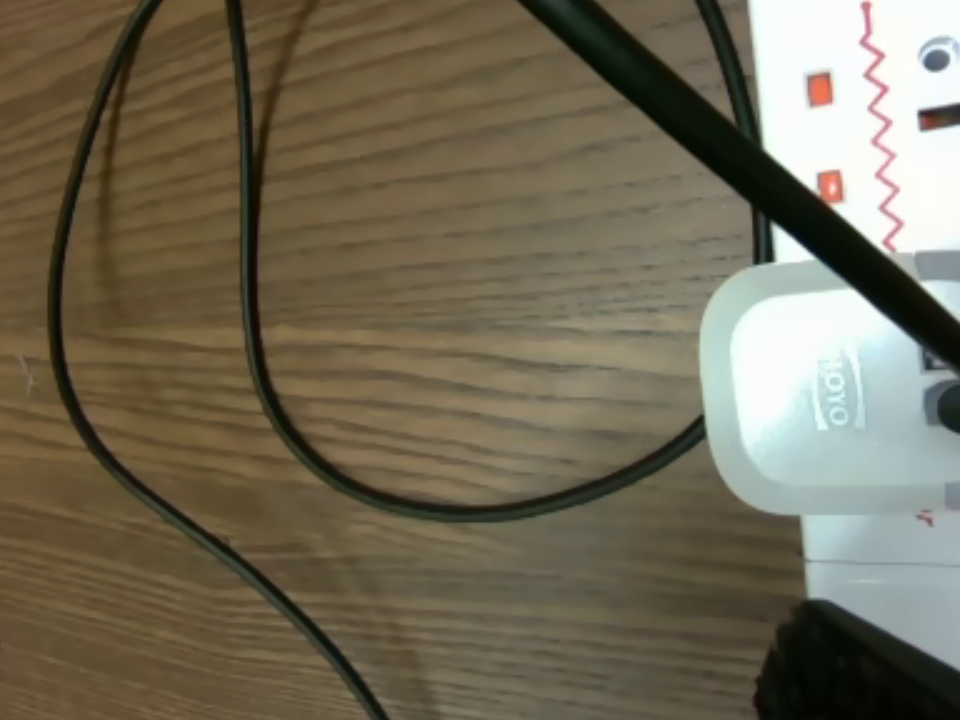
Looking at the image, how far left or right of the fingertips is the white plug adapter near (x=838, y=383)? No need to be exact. 0.08 metres to the right or so.
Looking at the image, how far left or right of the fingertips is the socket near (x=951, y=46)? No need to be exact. 0.12 metres to the right or so.
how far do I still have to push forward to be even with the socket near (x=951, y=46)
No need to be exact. About 0.11 metres, forward only.
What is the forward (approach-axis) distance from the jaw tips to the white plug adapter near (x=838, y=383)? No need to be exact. Approximately 0.06 metres.
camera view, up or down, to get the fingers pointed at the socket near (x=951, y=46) Up in the wrist-cam view.
